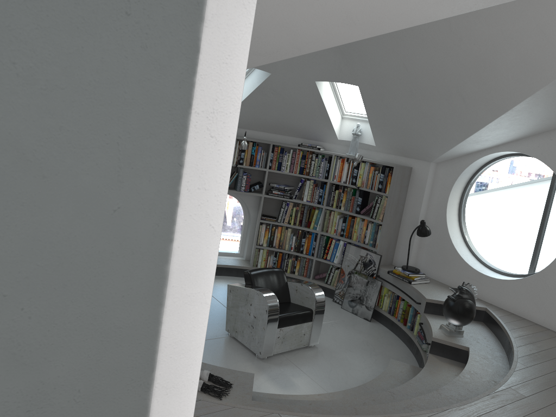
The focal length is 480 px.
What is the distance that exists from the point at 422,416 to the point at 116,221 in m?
2.54

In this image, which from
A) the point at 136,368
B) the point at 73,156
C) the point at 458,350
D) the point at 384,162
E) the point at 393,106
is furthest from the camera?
the point at 384,162

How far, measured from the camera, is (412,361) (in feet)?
17.5

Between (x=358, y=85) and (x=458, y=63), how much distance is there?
61.1 inches

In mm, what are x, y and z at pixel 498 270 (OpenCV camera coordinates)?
(2662, 926, 5818)

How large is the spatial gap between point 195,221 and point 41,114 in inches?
20.5

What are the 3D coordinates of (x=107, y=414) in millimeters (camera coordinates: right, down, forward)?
(-510, 658, 1436)

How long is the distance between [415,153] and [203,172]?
17.2ft

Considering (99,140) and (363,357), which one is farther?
(363,357)

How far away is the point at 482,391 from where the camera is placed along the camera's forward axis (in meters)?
3.85

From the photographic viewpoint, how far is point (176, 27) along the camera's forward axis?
131cm

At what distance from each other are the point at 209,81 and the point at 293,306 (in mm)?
4175

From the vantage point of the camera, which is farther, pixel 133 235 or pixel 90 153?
pixel 133 235

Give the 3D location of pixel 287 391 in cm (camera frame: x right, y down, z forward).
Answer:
(9, 178, 433)

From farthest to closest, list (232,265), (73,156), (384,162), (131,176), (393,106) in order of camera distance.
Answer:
(232,265), (384,162), (393,106), (131,176), (73,156)

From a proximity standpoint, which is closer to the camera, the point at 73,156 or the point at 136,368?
the point at 73,156

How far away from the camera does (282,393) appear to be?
14.1 feet

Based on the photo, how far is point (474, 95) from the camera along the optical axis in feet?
14.8

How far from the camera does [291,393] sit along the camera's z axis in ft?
14.1

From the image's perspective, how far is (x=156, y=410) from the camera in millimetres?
1533

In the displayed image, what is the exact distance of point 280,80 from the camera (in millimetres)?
6032

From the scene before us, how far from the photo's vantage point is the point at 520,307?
532 centimetres

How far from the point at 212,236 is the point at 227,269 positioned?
18.7 ft
